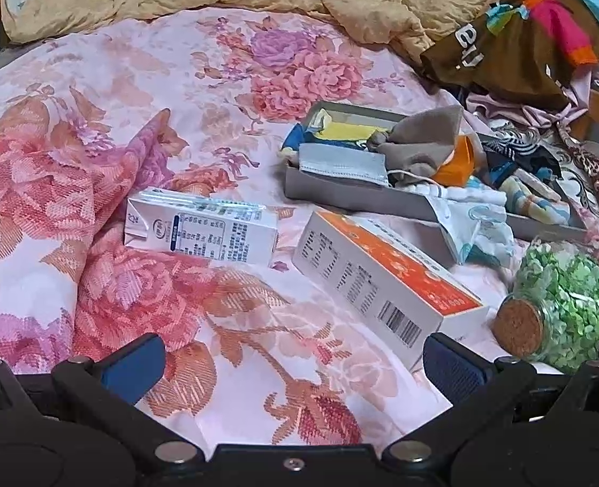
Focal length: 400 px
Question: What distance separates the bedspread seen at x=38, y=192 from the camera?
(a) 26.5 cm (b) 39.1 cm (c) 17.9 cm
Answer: (c)

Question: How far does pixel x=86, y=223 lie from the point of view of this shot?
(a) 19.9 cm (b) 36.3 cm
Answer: (a)

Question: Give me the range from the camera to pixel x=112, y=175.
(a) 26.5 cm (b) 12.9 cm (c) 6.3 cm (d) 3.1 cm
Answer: (a)

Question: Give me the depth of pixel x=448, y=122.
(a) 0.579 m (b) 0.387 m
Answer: (b)

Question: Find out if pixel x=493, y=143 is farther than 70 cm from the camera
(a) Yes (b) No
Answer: (b)

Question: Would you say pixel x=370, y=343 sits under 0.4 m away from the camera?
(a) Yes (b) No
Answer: (a)

